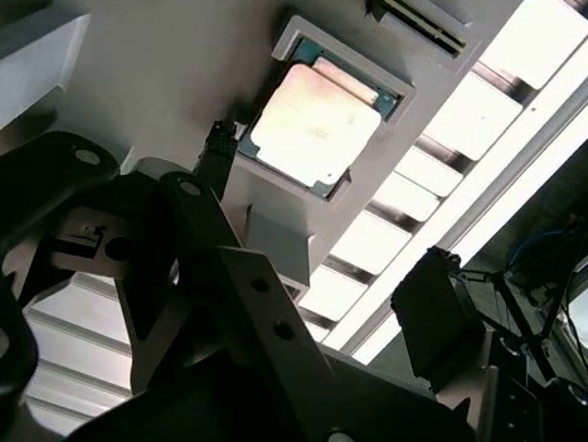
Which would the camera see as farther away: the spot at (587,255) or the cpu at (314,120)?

The spot at (587,255)

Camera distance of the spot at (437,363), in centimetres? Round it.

12 cm

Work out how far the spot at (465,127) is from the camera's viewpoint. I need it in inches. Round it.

9 in

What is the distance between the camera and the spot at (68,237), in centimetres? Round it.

10 cm

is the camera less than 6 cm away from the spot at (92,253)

No

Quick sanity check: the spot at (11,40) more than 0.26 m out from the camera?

No

